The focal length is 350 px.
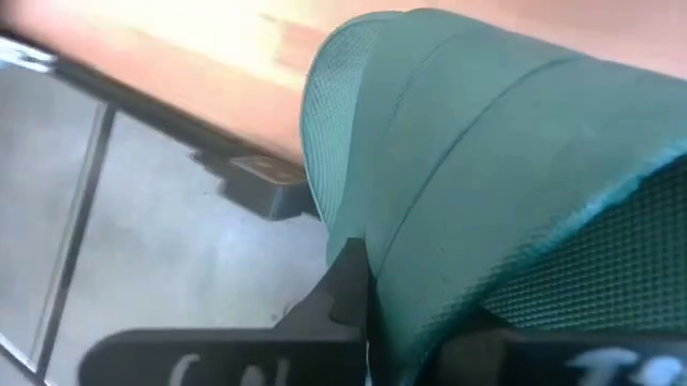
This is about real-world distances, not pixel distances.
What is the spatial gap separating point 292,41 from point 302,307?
25.1 centimetres

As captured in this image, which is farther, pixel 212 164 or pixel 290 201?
pixel 212 164

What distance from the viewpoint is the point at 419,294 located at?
67mm

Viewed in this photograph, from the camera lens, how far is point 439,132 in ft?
0.273

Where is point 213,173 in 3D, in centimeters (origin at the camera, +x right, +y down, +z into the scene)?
(-11.4, -1.6, 30.4)

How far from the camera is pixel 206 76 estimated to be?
0.299 metres

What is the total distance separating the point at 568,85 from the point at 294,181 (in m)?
0.174

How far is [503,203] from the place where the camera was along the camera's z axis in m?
0.064

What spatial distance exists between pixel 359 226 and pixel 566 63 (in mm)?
64

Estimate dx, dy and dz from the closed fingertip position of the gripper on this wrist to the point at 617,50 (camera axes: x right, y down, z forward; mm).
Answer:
(147, -99, 91)

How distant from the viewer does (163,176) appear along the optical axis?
1.064 feet

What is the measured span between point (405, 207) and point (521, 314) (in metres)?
0.047

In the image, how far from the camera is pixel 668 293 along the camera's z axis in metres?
0.081

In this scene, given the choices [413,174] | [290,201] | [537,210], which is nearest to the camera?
[537,210]

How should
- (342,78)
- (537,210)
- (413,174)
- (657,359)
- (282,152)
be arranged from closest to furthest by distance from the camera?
(657,359) < (537,210) < (413,174) < (342,78) < (282,152)

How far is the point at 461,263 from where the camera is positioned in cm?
6.5

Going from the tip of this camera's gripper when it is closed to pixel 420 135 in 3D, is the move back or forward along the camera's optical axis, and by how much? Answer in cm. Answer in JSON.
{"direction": "back", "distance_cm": 2.1}

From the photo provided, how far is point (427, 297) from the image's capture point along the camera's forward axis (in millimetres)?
65

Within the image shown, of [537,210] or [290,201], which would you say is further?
[290,201]

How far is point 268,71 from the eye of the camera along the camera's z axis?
0.278 metres

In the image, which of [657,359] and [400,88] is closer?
[657,359]

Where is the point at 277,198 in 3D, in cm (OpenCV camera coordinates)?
(-4.1, 0.5, 21.5)

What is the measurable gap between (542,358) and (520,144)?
0.143 feet

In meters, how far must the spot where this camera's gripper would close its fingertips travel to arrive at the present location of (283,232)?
0.186

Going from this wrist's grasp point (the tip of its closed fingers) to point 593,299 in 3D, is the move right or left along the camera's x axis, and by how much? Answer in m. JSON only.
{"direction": "right", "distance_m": 0.054}

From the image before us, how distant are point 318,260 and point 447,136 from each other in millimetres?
210

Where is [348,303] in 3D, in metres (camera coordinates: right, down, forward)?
(0.001, 0.020, 0.063)
